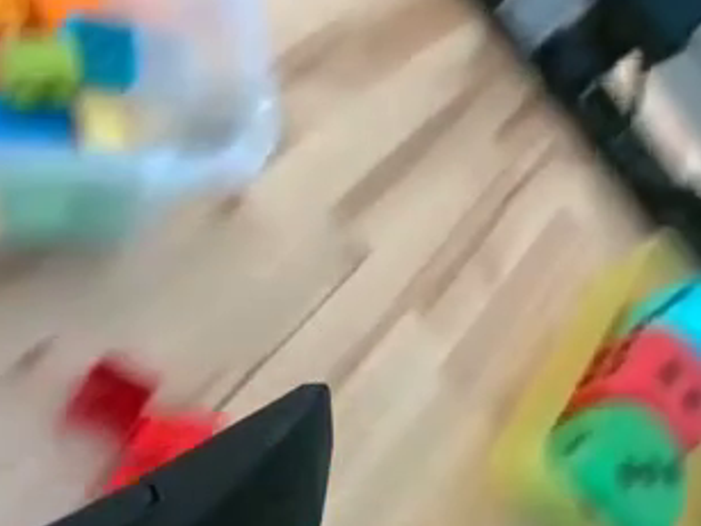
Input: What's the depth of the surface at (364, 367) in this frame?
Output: 19 inches
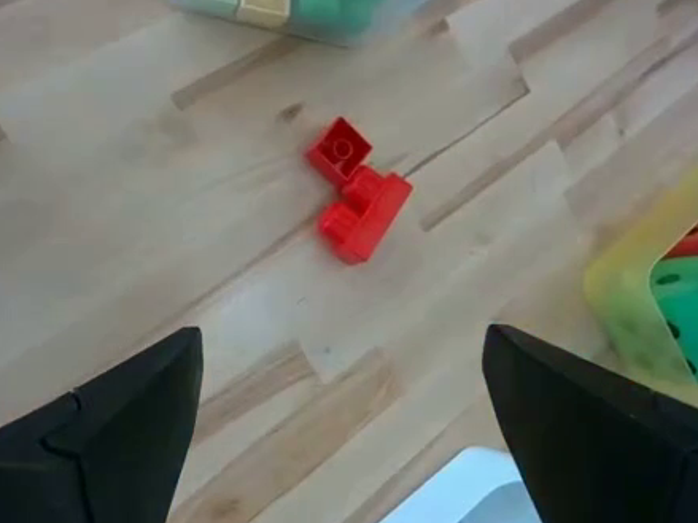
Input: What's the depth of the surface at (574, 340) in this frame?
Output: 18 inches
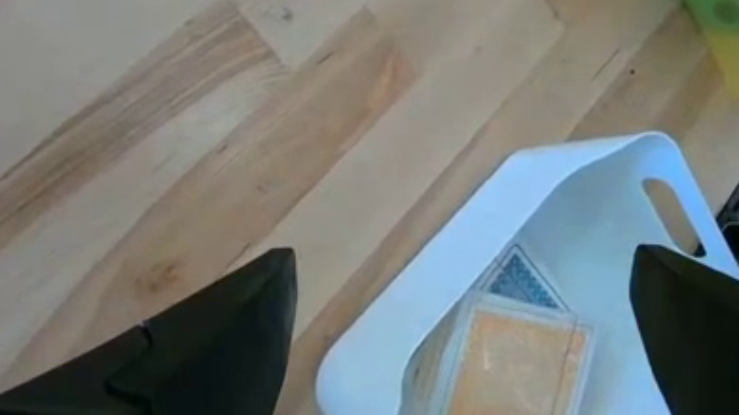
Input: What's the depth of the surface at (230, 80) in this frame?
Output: 10 inches
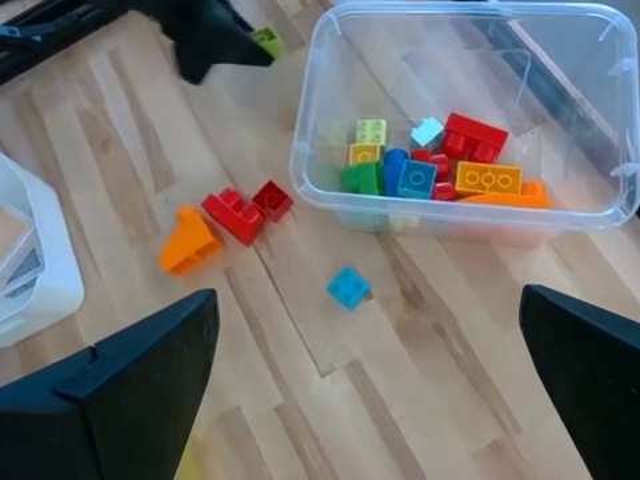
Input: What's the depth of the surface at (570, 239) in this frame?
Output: 17 inches
